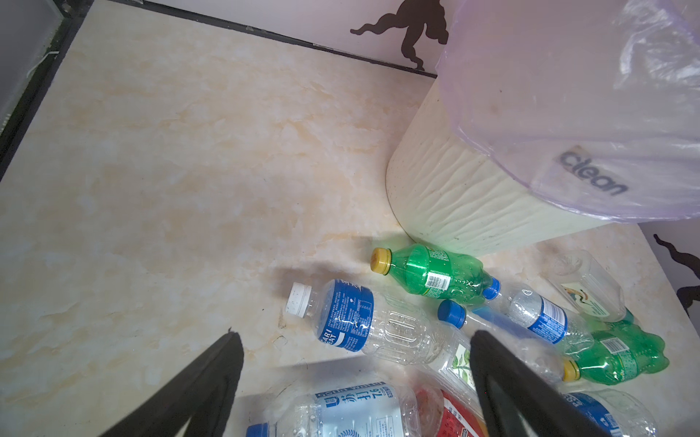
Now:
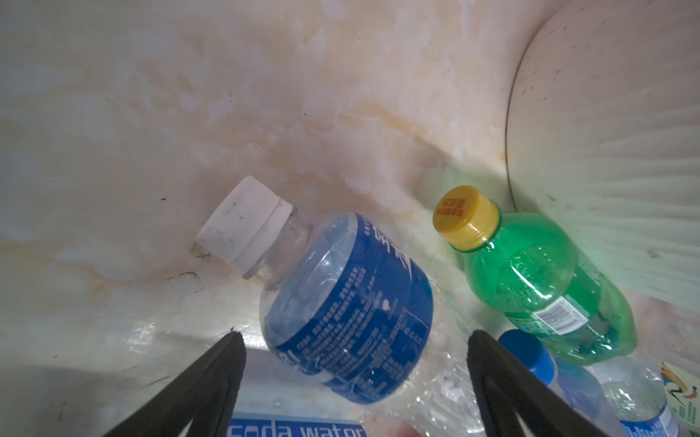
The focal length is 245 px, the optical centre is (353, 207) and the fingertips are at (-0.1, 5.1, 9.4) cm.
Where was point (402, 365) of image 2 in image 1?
[366, 319]
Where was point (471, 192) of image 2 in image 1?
[376, 249]
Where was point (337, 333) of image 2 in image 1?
[338, 314]
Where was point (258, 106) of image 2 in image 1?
[285, 258]
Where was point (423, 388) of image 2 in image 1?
[378, 327]
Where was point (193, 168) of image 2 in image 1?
[269, 292]
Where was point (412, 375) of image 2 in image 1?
[372, 323]
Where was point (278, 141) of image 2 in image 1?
[297, 267]
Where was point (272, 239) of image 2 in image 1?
[307, 301]
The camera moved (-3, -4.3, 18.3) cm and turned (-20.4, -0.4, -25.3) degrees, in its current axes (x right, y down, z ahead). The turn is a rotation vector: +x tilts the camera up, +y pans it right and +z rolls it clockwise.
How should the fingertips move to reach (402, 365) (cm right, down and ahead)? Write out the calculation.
Same point in image 1: (366, 319)
Lens distortion: small
Corrected for the turn = (366, 319) rotated by (20.4, 0.4, 25.3) degrees = (340, 223)
Disparity in y = 223 - 365 = -142 px
Pixels from centre = 223 - 207 = 16 px
Depth = (focal length * move down - pixels from centre * move ahead) / disparity = (245 * (-4.3) - 16 * 18.3) / (-142) = (-1053.5 - 292.8) / (-142) = -1346.3 / (-142) = 9.5 cm
Right of the camera: about 1.9 cm
Down from the camera: about 5.7 cm
Offset = (right, down, depth) - fingertips = (1.9, 5.7, 9.5) - (-0.1, 5.1, 9.4) = (2.0, 0.6, 0.1) cm
Would closing now pinch that exact spot? yes
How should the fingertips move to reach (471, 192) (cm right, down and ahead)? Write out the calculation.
Same point in image 1: (376, 249)
Lens distortion: small
Corrected for the turn = (376, 249) rotated by (20.4, 0.4, 25.3) degrees = (377, 170)
Disparity in x = 377 - 471 = -94 px
Pixels from centre = 377 - 353 = 24 px
Depth = (focal length * move right - pixels from centre * move ahead) / disparity = (245 * (-3) - 24 * 18.3) / (-94) = (-735 - 439.2) / (-94) = -1174.2 / (-94) = 12.5 cm
Right of the camera = (x - centre x) * depth / focal length = (471 - 353) * 12.5 / 245 = 6.0 cm
Down from the camera = (y - centre y) * depth / focal length = (192 - 207) * 12.5 / 245 = -0.8 cm
Offset = (right, down, depth) - fingertips = (6.0, -0.8, 12.5) - (-0.1, 5.1, 9.4) = (6.1, -5.9, 3.1) cm
Would closing now pinch that exact spot? no
